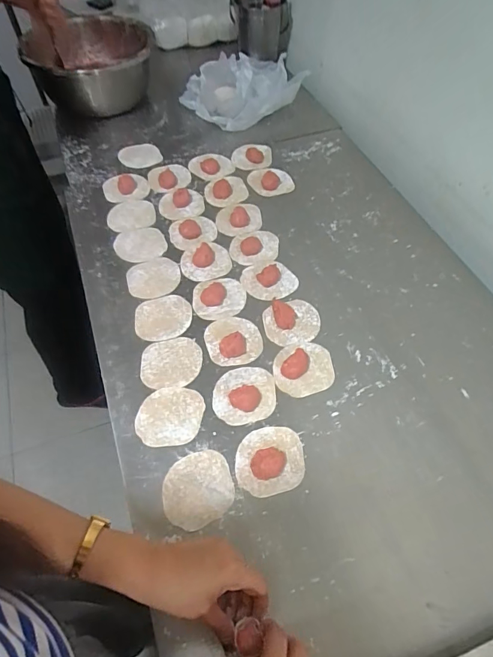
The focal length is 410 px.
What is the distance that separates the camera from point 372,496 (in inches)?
19.38

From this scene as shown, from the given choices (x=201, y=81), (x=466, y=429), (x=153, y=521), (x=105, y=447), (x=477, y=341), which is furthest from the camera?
(x=105, y=447)

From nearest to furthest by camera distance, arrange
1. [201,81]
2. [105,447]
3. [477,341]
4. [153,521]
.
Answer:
[153,521] → [477,341] → [201,81] → [105,447]

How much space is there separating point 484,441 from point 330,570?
0.260 metres

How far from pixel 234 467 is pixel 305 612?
0.164 meters

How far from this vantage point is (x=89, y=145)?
0.920m

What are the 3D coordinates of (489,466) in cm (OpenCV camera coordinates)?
(30.2, 17.2, 51.4)

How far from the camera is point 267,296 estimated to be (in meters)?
0.660

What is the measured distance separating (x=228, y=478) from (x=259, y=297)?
11.12 inches

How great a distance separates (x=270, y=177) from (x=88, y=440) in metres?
1.025

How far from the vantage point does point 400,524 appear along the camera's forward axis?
47.5 cm

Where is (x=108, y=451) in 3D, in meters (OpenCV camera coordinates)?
(-0.440, 0.392, 1.314)

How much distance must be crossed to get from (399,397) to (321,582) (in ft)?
0.813

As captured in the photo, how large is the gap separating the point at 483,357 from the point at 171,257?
51.2 centimetres

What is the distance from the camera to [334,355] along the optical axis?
23.53 inches

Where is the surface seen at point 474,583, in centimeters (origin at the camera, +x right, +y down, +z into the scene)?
(24.3, 27.2, 44.0)

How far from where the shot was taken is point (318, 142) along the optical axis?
2.876 feet

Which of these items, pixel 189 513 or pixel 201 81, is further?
pixel 201 81

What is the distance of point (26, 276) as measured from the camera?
105.1 cm

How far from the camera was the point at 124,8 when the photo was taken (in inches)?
53.40

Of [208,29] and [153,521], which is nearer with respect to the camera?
[153,521]

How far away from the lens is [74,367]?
121.7 cm

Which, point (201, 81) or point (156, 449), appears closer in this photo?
point (156, 449)
